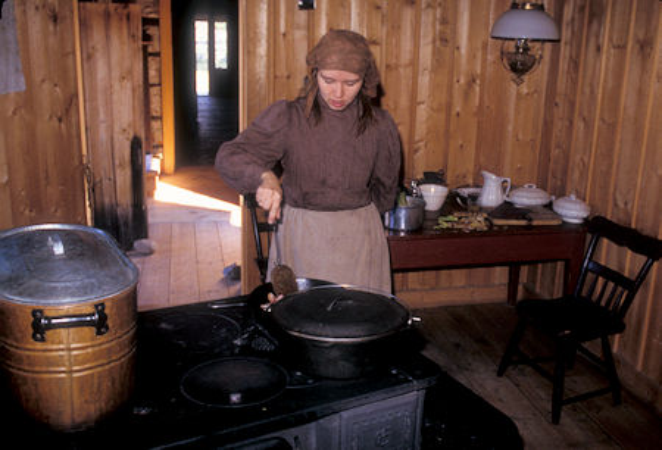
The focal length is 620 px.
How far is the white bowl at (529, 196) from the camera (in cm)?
386.5
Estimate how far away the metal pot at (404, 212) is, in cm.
341.2
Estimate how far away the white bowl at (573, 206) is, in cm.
365.4
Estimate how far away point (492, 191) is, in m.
3.89
